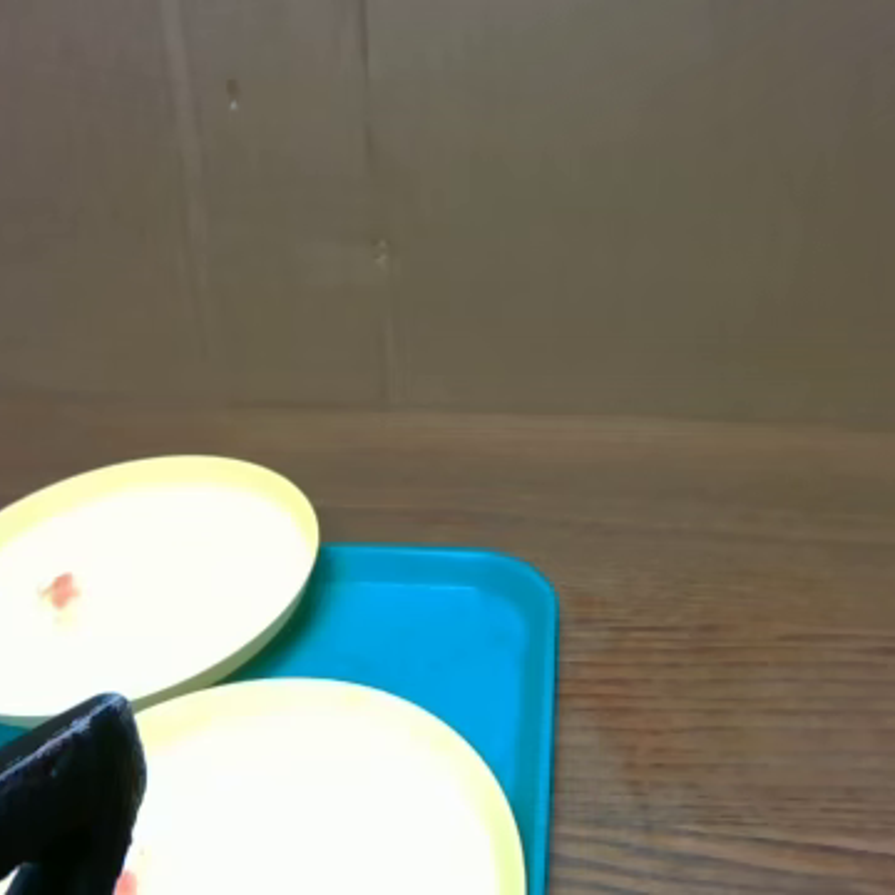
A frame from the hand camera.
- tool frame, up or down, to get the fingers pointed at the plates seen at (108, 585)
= down
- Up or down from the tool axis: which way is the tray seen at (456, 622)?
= down
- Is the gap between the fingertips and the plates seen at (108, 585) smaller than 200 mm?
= no
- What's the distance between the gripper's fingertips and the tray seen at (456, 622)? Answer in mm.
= 311
